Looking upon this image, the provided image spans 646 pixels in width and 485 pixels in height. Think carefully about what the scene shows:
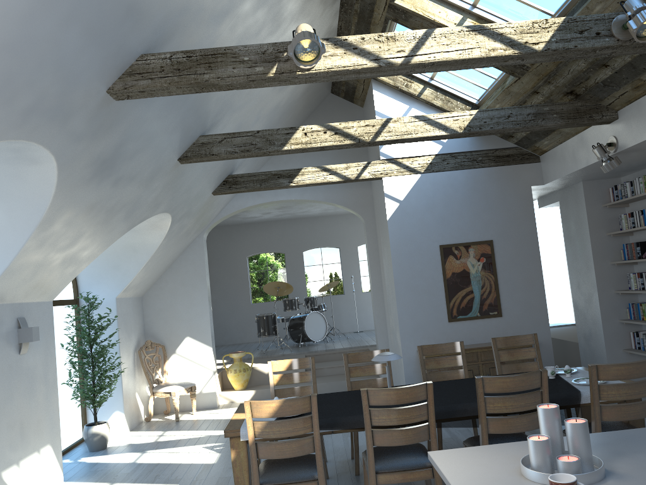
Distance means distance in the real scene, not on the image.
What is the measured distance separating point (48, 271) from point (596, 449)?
4589 millimetres

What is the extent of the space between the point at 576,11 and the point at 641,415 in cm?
328

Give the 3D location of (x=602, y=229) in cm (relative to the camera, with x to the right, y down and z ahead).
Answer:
(384, -18, 770)

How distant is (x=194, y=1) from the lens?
12.4ft

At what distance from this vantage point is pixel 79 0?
288 centimetres

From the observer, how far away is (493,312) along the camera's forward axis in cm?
756

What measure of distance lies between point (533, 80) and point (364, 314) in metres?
8.79

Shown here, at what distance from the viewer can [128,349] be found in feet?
25.8

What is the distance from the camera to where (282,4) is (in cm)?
498

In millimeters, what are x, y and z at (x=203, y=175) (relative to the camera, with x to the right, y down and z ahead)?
(-1441, -810, 6741)

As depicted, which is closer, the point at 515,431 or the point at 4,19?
the point at 4,19

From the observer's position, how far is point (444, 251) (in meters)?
7.61

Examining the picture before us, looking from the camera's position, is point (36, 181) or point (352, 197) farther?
point (352, 197)

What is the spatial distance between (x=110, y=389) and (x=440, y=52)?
18.5 feet

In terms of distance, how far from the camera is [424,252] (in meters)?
7.61

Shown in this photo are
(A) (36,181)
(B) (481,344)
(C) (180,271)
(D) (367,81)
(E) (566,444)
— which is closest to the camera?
(E) (566,444)

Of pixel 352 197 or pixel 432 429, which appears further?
pixel 352 197

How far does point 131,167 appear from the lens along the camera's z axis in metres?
4.90

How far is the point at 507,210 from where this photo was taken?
7683 millimetres

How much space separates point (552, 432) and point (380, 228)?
6267 millimetres

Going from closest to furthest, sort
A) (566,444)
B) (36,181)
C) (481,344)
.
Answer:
(566,444) < (36,181) < (481,344)

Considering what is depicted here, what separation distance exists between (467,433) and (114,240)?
13.9 feet

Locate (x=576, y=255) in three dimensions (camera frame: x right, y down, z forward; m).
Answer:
(3.68, 0.19, 8.10)
